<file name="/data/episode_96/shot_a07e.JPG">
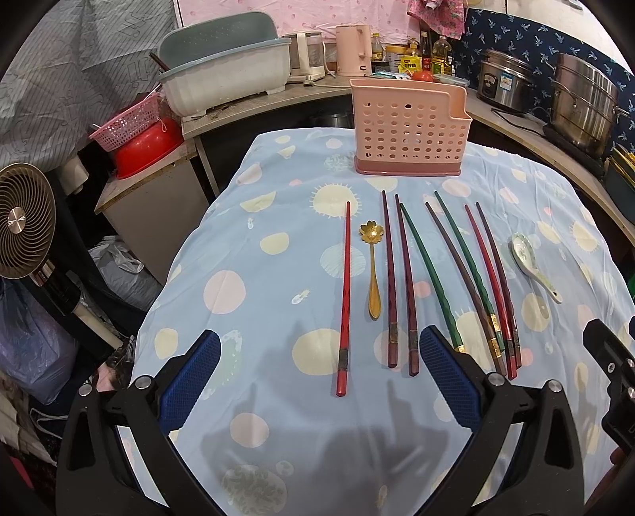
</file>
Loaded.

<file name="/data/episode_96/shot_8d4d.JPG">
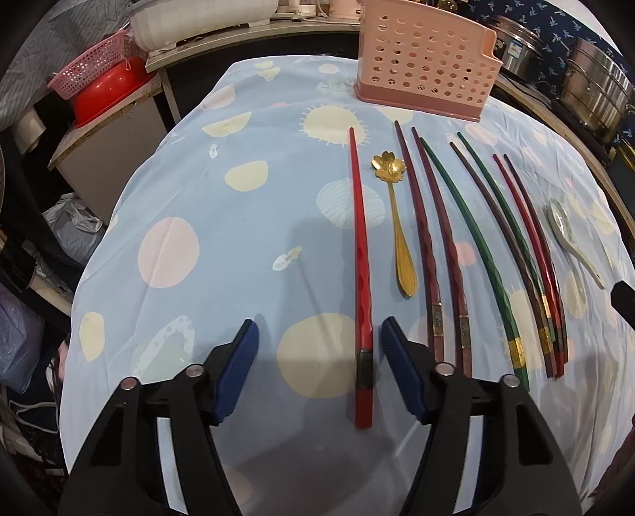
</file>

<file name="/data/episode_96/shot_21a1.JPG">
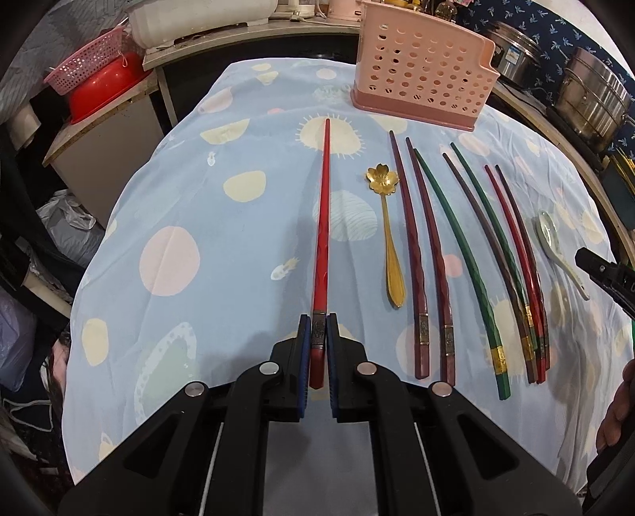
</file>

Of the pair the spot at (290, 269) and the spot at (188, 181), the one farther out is the spot at (188, 181).
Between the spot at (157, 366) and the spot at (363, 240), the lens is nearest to the spot at (157, 366).
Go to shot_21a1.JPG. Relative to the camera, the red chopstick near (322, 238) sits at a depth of 15 centimeters.
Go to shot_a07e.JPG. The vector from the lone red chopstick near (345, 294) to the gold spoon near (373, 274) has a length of 4 centimeters.
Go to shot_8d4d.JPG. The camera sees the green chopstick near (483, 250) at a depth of 15 centimeters.
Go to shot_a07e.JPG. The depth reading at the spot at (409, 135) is 31 centimeters.
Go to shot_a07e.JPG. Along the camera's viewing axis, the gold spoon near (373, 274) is 25 centimeters out.
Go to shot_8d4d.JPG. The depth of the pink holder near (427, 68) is 20 centimeters.
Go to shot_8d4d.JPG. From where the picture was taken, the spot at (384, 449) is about 9 centimeters away.
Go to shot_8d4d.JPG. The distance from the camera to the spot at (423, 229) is 15 centimeters.
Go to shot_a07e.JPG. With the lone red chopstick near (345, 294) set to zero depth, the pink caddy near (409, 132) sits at 7 centimeters.
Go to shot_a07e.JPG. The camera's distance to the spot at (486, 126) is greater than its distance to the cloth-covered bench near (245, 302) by 34 centimeters.
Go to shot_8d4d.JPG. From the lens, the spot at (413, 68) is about 21 centimeters away.
